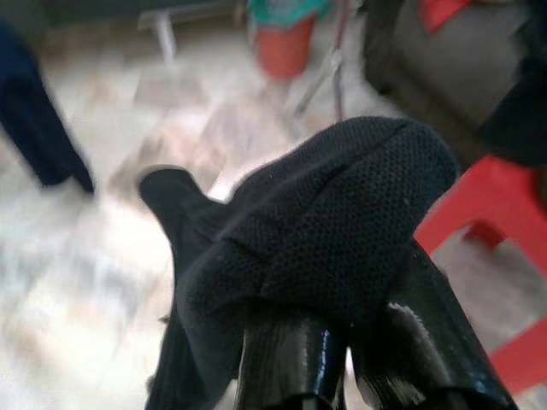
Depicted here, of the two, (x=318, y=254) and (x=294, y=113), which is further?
(x=294, y=113)

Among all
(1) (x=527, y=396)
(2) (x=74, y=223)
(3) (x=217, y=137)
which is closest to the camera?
(1) (x=527, y=396)

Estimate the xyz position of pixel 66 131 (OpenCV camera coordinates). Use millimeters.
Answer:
(-476, -156, 775)

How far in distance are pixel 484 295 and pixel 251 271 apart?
0.991 metres

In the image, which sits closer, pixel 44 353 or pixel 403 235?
pixel 403 235

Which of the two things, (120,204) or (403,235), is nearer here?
(403,235)

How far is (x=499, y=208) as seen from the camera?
1.642ft

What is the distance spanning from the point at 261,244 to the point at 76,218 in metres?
1.046

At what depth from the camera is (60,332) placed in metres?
0.771

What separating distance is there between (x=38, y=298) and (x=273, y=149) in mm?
754

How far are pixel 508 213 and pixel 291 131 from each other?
0.769 m

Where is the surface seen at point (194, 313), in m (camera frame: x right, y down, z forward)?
(-0.017, 0.024, 0.071)

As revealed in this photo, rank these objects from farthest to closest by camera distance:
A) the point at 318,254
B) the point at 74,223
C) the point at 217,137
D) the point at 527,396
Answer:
1. the point at 217,137
2. the point at 74,223
3. the point at 527,396
4. the point at 318,254

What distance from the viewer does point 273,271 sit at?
5.8cm

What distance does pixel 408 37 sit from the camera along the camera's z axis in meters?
0.954

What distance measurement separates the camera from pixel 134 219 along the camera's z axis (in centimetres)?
95.0

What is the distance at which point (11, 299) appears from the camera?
0.816m

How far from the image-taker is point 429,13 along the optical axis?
2.808 ft

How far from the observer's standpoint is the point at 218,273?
64mm

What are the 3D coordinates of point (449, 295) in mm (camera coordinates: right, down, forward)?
(31, 17, 61)

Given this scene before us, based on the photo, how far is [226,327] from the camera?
0.231ft

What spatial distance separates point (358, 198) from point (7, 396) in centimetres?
93.7

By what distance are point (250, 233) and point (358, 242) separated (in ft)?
0.062
